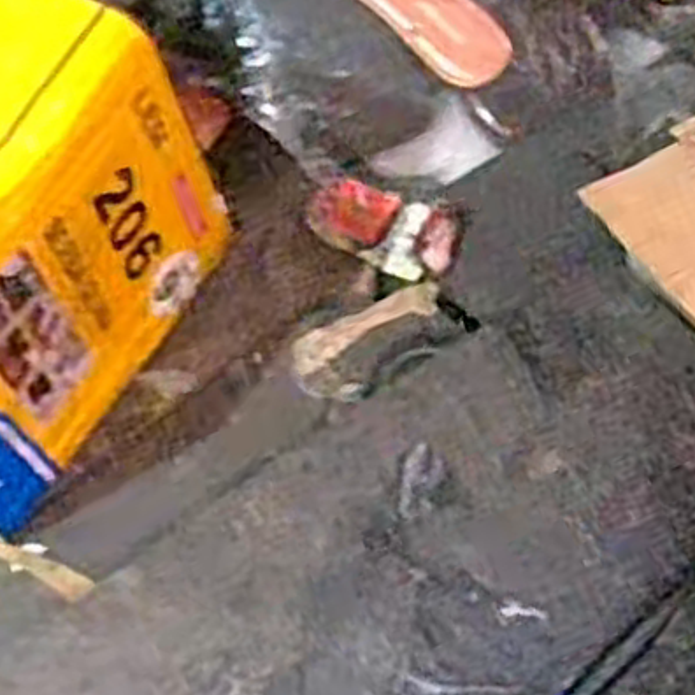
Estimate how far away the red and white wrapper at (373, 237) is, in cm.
85.8
